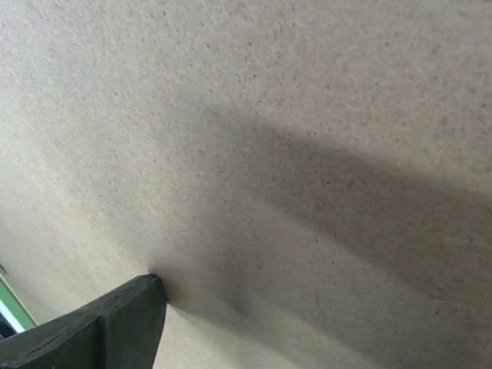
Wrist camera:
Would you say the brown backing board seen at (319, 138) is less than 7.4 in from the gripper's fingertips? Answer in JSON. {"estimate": true}
